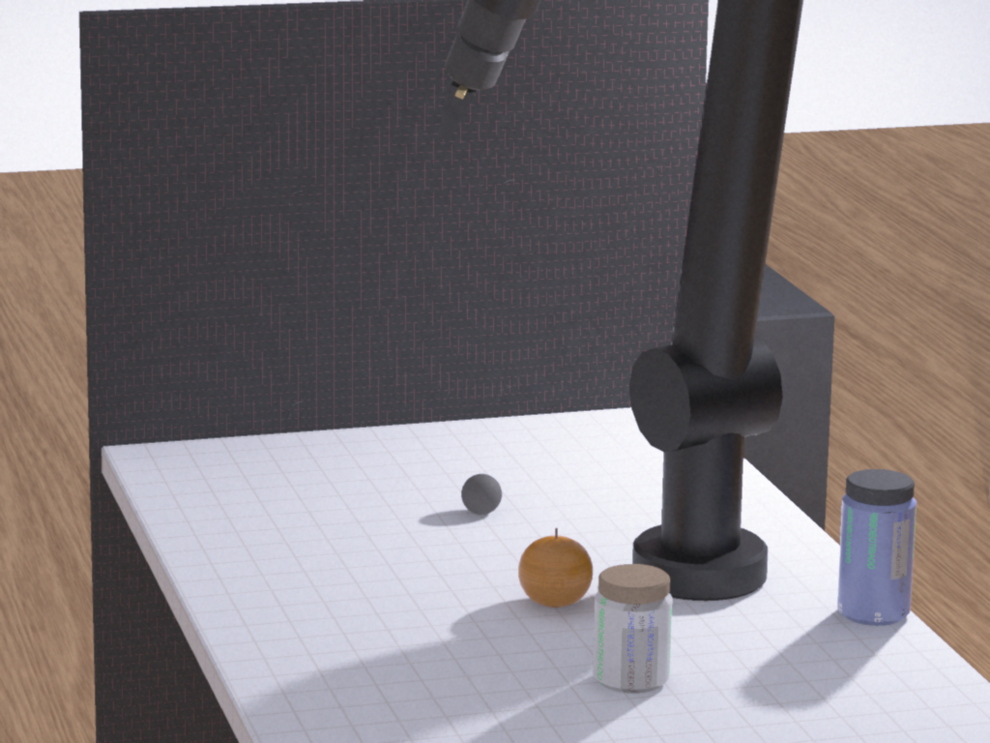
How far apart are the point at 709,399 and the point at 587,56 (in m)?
0.591

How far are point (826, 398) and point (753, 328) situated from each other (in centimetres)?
126.1

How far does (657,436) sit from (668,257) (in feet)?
1.803

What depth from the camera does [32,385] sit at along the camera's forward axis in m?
5.778

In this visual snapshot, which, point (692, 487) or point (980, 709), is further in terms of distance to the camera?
point (692, 487)

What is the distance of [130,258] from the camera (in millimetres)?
3303

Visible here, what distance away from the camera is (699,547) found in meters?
2.967

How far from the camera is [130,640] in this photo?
3.422m

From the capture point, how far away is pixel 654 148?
11.230 feet

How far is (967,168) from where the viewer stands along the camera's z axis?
7.443m

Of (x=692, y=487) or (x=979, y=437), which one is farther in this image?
(x=979, y=437)

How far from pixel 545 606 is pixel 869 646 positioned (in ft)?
0.961

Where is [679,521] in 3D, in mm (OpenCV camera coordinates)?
(167, 136, 2967)

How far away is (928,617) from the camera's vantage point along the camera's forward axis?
4.766 m

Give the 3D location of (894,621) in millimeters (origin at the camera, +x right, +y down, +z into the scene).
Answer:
(355, 222, 2906)

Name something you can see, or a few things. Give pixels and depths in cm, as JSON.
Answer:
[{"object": "ball", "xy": [481, 493], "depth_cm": 314.8}]

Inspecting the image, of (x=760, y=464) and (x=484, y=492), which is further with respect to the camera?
(x=760, y=464)

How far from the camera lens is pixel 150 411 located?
335.6 centimetres
